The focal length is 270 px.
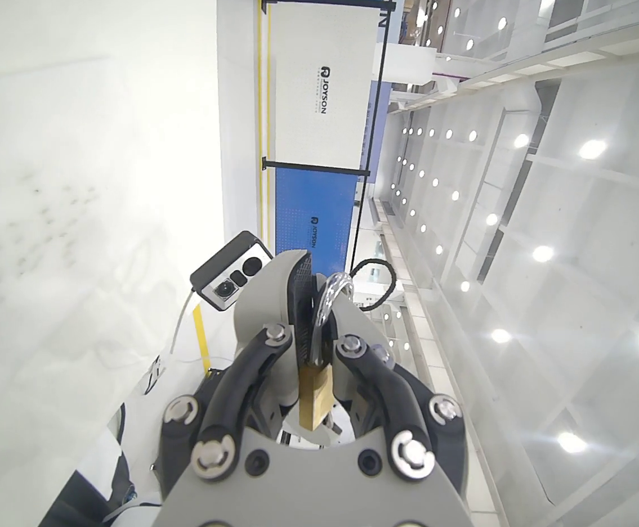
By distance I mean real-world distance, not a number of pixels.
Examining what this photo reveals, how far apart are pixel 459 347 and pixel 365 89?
9.320m

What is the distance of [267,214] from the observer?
3324 mm

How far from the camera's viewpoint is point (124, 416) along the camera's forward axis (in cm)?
125.2

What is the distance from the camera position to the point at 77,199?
250 millimetres

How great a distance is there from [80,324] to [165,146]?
0.252m

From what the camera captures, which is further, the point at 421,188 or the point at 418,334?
the point at 421,188

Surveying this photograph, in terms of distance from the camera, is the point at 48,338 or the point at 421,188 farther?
the point at 421,188

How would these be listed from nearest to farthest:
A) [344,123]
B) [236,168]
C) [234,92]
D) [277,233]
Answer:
[234,92], [236,168], [344,123], [277,233]

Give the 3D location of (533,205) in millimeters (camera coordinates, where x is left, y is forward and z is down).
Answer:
(-6628, 8108, -1812)

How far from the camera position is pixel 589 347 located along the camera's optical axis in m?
6.173

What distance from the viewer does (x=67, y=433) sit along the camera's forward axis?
26.6 centimetres

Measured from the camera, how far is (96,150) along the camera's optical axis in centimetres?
26.3

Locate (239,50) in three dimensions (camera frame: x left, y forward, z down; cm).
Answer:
(62.2, 208.3, -165.5)

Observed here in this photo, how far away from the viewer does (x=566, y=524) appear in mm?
5112

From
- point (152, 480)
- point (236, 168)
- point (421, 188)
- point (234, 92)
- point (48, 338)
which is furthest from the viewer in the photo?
point (421, 188)

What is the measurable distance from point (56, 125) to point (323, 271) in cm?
335.3

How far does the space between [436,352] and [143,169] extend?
1094.1 centimetres

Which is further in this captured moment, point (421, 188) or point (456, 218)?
point (421, 188)

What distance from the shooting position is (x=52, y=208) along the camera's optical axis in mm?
226

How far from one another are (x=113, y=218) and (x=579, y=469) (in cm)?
995.4

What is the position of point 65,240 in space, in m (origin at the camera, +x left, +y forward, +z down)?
(0.240, 0.242, -0.022)

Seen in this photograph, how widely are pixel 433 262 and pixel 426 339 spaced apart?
3141mm

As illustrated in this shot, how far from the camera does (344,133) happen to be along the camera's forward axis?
9.068 ft
